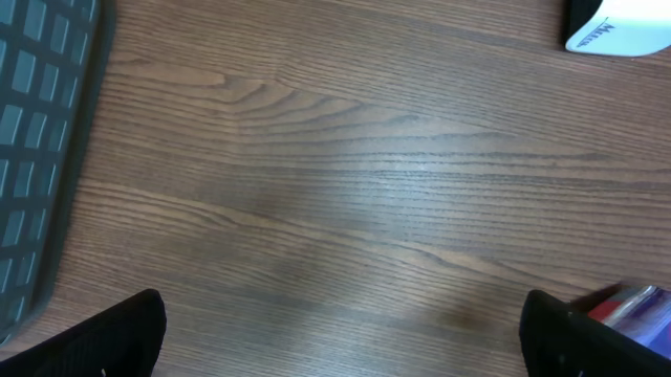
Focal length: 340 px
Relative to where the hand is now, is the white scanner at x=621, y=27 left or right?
right
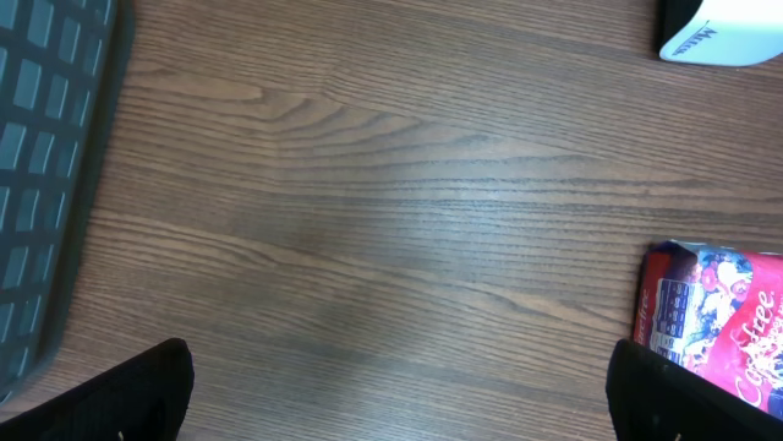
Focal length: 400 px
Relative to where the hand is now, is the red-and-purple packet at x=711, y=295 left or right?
right
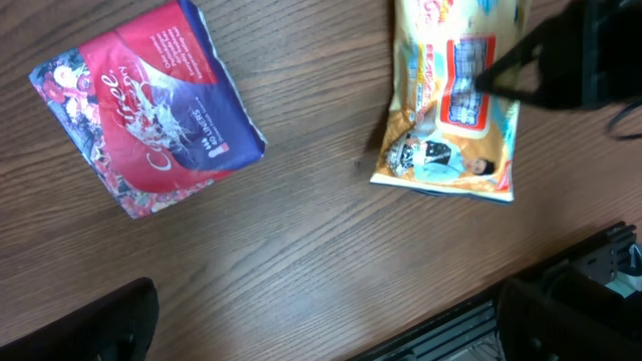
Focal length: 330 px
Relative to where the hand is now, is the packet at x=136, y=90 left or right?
left
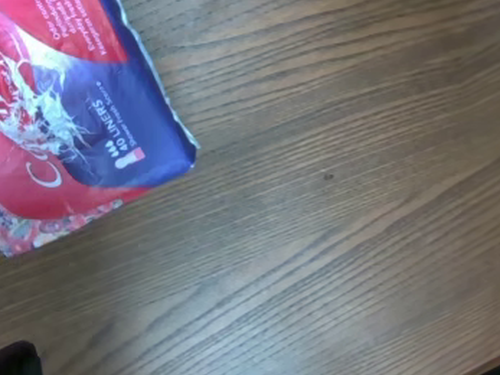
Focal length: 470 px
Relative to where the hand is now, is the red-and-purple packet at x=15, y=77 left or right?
left
